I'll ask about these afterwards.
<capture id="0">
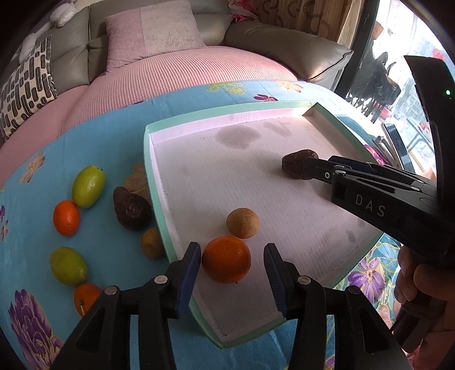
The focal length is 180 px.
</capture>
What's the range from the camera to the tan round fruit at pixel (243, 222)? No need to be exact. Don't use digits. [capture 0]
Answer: five inches
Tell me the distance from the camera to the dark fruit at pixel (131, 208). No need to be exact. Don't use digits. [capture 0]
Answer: five inches
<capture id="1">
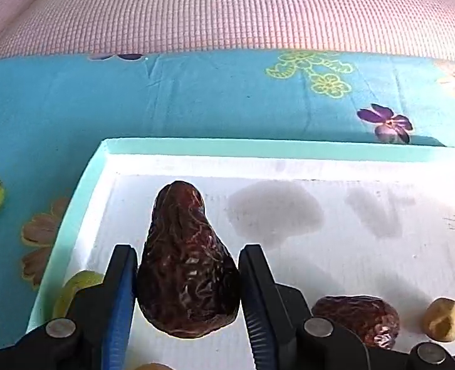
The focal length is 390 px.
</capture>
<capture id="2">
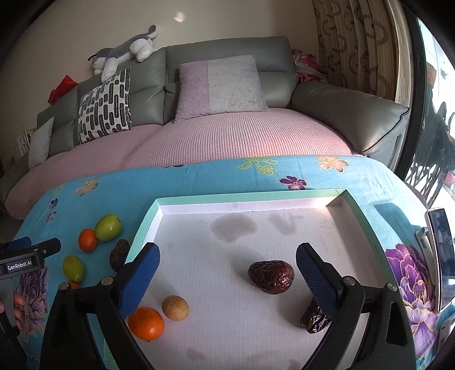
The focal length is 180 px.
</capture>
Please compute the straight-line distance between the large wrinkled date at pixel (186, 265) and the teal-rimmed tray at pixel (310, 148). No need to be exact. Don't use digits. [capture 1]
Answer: six inches
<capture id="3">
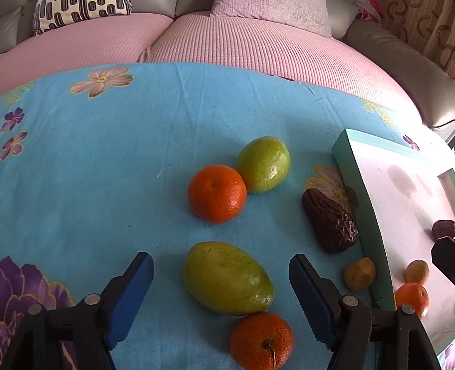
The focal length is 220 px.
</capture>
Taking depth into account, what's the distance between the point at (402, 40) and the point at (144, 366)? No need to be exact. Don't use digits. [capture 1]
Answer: seventeen inches
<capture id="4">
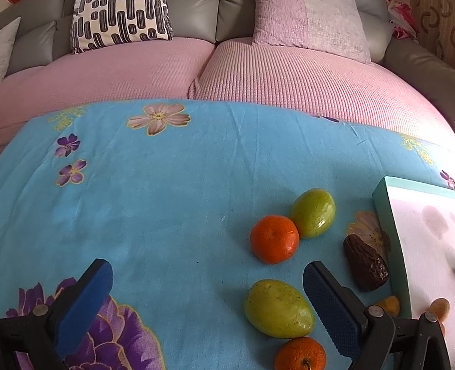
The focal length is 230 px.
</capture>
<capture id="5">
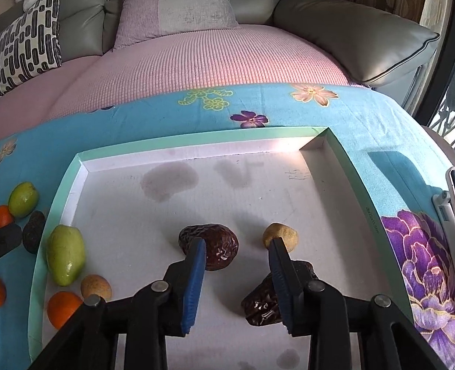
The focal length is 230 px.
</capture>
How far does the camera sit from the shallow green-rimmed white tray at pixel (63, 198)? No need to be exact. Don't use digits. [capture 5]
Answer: eight inches
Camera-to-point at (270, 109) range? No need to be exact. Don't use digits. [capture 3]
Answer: nine inches
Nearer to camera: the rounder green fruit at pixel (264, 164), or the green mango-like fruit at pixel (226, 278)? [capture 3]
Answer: the green mango-like fruit
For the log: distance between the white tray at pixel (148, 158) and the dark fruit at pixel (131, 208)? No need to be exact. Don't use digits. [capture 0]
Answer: two inches
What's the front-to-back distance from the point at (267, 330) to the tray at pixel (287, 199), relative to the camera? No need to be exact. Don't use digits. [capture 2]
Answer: four inches
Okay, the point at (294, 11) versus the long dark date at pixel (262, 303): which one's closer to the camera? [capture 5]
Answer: the long dark date at pixel (262, 303)
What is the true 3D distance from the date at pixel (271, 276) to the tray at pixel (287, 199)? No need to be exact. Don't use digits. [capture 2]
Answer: five inches
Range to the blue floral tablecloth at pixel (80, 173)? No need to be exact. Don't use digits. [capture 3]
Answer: six inches
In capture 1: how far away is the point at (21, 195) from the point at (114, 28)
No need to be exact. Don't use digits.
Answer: ten inches
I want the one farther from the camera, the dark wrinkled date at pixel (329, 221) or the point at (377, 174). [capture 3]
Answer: the point at (377, 174)
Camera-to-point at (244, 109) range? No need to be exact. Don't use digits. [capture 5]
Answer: twelve inches
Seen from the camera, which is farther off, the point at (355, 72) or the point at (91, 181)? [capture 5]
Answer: the point at (355, 72)
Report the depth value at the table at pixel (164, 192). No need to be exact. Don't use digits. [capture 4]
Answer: nine inches
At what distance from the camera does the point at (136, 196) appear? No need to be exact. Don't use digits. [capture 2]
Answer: twelve inches
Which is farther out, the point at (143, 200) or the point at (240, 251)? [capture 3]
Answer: the point at (143, 200)
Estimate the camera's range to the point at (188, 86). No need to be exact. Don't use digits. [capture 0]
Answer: thirteen inches
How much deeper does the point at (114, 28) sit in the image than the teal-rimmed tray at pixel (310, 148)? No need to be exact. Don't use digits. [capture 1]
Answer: seven inches
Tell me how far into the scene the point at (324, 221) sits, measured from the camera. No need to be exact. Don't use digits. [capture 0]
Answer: seven inches
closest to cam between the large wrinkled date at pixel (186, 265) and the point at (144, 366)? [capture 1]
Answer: the large wrinkled date at pixel (186, 265)
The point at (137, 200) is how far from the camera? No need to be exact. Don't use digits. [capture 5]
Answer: eight inches
